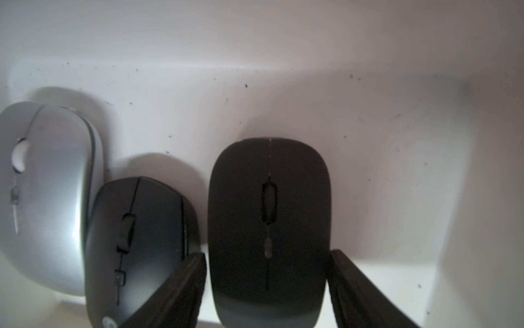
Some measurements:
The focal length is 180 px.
the flat black mouse at (269, 199) vertical misalignment, end effector frame:
up: 3.8 centimeters
distance camera to the flat black mouse at (269, 199):
8.1 centimeters
the silver mouse at (47, 184) depth value:
8.9 centimeters
the silver mouse at (47, 184) horizontal offset from tool tip:
left: 10.5 centimeters
the silver mouse at (47, 184) vertical misalignment, end effector frame:
up: 3.9 centimeters
sideways alignment to the flat black mouse at (269, 199):
right: 0.2 centimeters
